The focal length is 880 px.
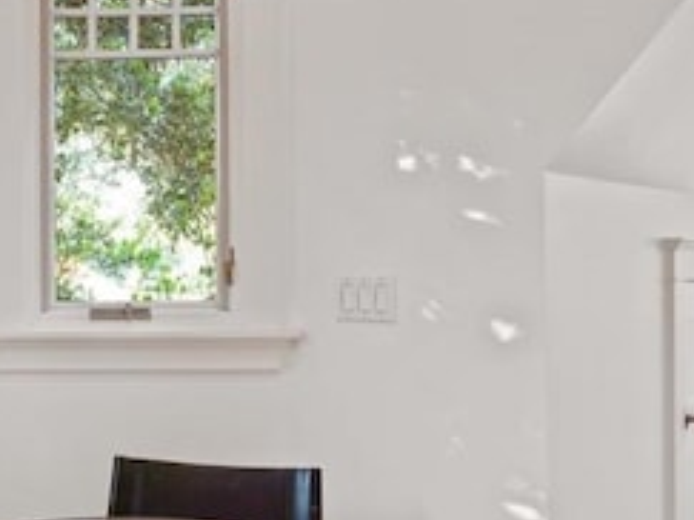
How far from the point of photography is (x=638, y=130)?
2384 mm

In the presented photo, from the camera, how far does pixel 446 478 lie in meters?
2.29

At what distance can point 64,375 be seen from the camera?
7.89ft

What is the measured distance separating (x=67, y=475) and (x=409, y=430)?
0.95 metres

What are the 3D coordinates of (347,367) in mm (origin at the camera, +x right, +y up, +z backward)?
(-17, -286, -2449)

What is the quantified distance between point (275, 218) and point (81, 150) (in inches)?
23.8

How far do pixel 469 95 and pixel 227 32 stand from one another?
75 centimetres

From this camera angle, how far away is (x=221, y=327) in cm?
252

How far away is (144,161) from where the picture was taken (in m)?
2.55

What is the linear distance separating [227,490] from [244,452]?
46cm

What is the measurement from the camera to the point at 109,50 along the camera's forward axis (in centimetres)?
252

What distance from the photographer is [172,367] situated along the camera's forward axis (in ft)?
8.08

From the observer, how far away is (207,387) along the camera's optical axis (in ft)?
8.17

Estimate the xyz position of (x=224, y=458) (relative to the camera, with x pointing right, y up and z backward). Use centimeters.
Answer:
(-36, -56, -251)

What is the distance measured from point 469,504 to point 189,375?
0.79 m

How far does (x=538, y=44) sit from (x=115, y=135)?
1155mm

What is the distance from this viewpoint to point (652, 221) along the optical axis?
275cm

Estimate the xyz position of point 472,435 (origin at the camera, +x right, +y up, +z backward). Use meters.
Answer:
(0.28, -0.42, -2.26)
